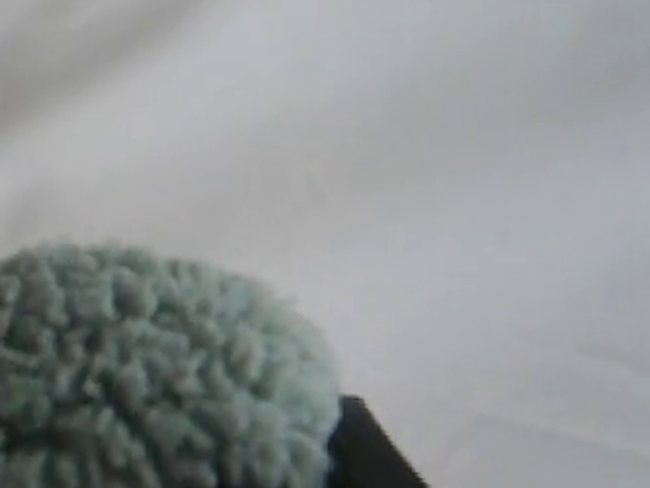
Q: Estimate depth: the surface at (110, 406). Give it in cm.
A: 9.3 cm
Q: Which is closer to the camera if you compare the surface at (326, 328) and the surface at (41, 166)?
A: The surface at (326, 328)
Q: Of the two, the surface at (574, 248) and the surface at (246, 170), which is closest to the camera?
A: The surface at (574, 248)
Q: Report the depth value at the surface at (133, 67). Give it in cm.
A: 46.7 cm
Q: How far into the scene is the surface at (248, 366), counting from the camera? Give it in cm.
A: 9.6 cm
